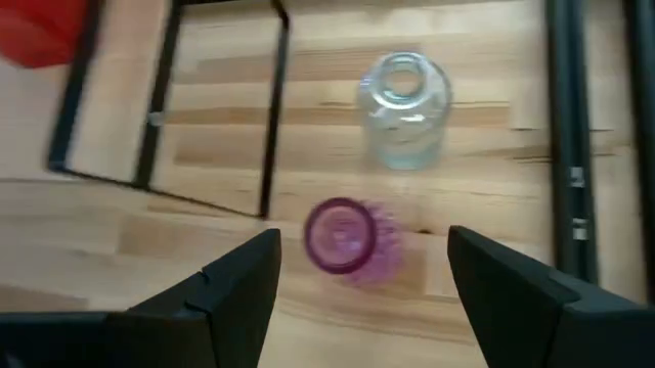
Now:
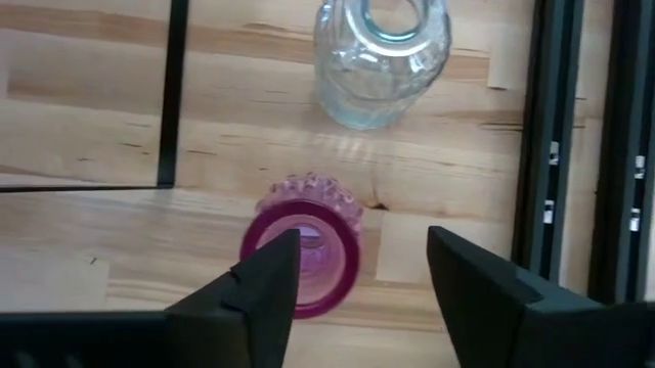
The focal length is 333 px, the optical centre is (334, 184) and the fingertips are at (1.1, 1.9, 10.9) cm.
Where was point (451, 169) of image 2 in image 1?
[488, 198]
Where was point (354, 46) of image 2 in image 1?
[379, 107]
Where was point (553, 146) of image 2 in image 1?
[574, 171]
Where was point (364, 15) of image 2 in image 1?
[385, 86]
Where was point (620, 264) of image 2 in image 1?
out of view
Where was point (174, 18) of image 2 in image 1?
[273, 105]
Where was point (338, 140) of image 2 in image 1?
[388, 179]
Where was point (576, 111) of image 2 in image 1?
[597, 141]
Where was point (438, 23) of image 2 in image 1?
[438, 81]
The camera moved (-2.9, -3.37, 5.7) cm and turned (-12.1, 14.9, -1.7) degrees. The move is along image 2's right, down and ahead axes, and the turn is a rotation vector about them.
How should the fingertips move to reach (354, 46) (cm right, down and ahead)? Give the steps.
Match in image 1: (379, 107)
Lens distortion: small
With the camera's turn undone = (379, 107) rotated by (12.1, -14.9, 1.7) degrees = (295, 28)
Disparity in x = 295 − 354 = -59 px
Pixels from centre = 295 − 334 = -39 px
Depth = (focal length × move right − pixels from centre × move ahead) ÷ disparity = (333 × (-2.9) − (-39) × 5.7) ÷ (-59) = (-965.7 − (-222.3)) ÷ (-59) = -743.4 ÷ (-59) = 12.6 cm
Right of the camera = (x − centre x) × depth ÷ focal length = (354 − 334) × 12.6 ÷ 333 = 0.8 cm
Down from the camera = (y − centre y) × depth ÷ focal length = (46 − 184) × 12.6 ÷ 333 = -5.2 cm
Offset = (right, down, depth) − fingertips = (0.8, -5.2, 12.6) − (1.1, 1.9, 10.9) = (-0.3, -7.1, 1.7) cm
Would the fingertips close on that exact spot? no
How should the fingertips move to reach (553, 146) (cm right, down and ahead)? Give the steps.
Match in image 1: (574, 171)
Lens distortion: small
With the camera's turn undone = (574, 171) rotated by (12.1, -14.9, 1.7) degrees = (466, 110)
Disparity in x = 466 − 553 = -87 px
Pixels from centre = 466 − 334 = 132 px
Depth = (focal length × move right − pixels from centre × move ahead) ÷ disparity = (333 × (-2.9) − 132 × 5.7) ÷ (-87) = (-965.7 − 752.4) ÷ (-87) = -1718.1 ÷ (-87) = 19.7 cm
Right of the camera = (x − centre x) × depth ÷ focal length = (553 − 334) × 19.7 ÷ 333 = 13.0 cm
Down from the camera = (y − centre y) × depth ÷ focal length = (146 − 184) × 19.7 ÷ 333 = -2.2 cm
Offset = (right, down, depth) − fingertips = (13.0, -2.2, 19.7) − (1.1, 1.9, 10.9) = (11.9, -4.1, 8.8) cm
Would the fingertips close on that exact spot? no
